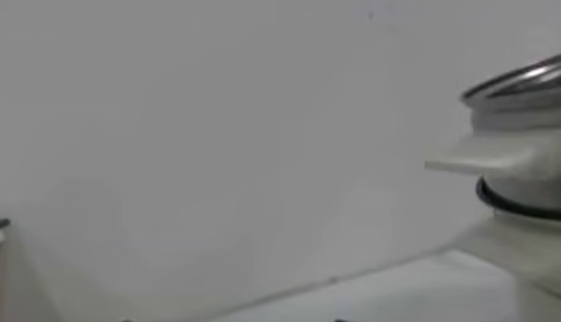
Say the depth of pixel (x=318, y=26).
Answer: approximately 66.5cm
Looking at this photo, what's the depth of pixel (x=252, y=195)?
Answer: approximately 67.9cm
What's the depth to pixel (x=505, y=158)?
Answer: approximately 28.7cm
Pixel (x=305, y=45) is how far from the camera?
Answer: approximately 66.6cm
